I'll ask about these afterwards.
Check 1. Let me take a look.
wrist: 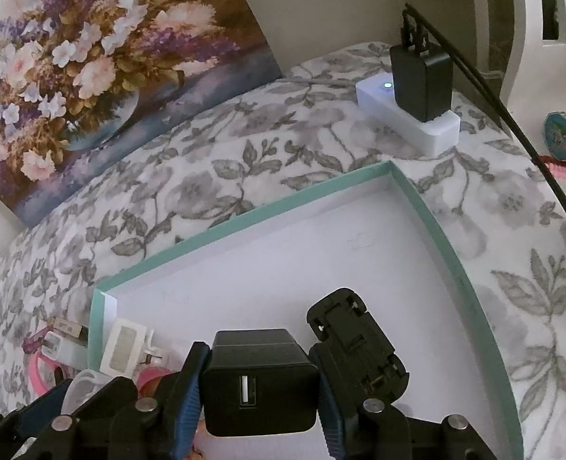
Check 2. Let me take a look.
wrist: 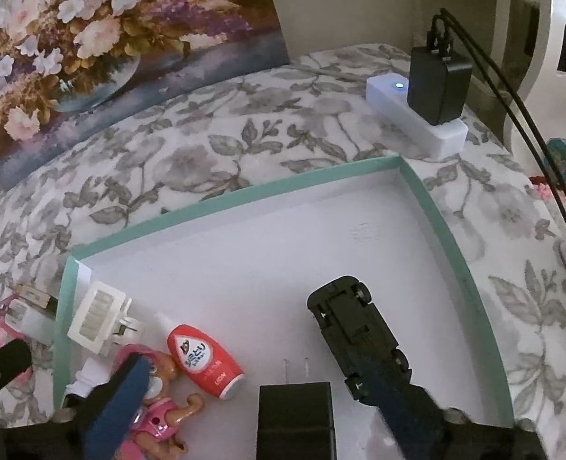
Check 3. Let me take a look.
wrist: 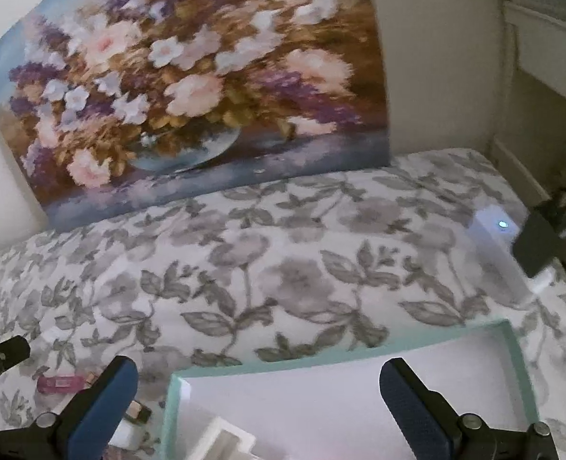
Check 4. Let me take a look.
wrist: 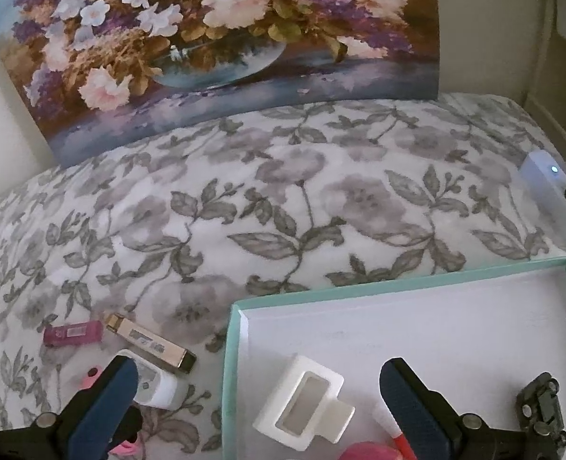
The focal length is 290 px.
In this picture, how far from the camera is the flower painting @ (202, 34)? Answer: About 11in.
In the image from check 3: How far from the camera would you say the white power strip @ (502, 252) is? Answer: About 10in.
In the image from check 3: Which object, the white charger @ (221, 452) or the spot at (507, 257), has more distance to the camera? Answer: The spot at (507, 257).
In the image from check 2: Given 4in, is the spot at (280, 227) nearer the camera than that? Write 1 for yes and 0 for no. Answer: 0
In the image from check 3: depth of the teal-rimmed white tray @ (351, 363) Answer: About 8in.
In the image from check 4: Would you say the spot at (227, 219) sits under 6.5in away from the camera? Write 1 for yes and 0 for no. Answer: 0
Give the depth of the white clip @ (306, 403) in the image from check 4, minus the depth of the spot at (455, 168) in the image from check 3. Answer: -10in.
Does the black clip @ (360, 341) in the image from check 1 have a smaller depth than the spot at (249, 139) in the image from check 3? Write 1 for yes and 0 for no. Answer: 1
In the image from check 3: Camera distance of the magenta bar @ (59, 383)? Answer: About 9in.
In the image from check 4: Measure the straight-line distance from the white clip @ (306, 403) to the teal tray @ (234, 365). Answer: About 2in.
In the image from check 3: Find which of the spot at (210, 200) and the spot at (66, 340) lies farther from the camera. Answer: The spot at (210, 200).
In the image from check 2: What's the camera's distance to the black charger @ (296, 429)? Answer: About 5in.
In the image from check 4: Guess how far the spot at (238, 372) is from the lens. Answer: About 7in.
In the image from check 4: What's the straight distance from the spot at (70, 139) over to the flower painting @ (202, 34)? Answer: About 10in.
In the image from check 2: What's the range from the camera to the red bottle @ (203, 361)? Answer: About 6in.
